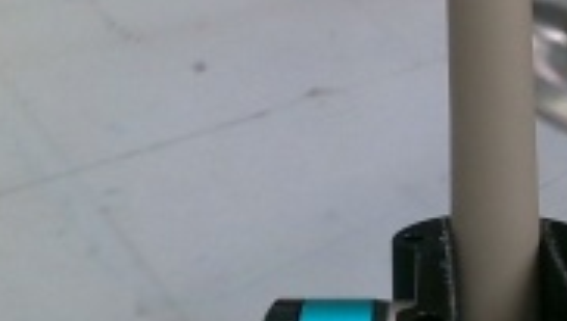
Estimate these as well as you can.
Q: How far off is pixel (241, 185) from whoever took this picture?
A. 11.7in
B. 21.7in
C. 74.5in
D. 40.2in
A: A. 11.7in
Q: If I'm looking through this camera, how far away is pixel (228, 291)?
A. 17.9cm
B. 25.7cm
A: B. 25.7cm
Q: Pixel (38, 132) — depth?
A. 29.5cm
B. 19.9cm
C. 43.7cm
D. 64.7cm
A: A. 29.5cm
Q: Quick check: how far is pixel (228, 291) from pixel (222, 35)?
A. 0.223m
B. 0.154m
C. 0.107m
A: B. 0.154m
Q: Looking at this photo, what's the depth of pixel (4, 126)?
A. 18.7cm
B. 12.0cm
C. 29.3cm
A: C. 29.3cm
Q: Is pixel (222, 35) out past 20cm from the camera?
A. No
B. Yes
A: B. Yes
